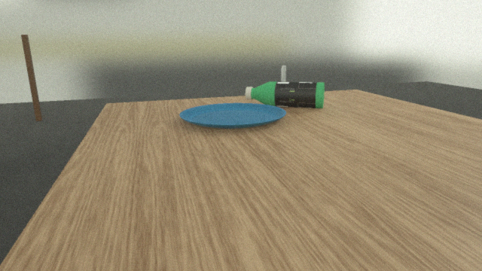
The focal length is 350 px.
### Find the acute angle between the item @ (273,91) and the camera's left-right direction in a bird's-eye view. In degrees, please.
16 degrees

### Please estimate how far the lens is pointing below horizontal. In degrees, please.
15 degrees

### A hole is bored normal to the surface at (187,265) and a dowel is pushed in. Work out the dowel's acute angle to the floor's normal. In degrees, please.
0 degrees

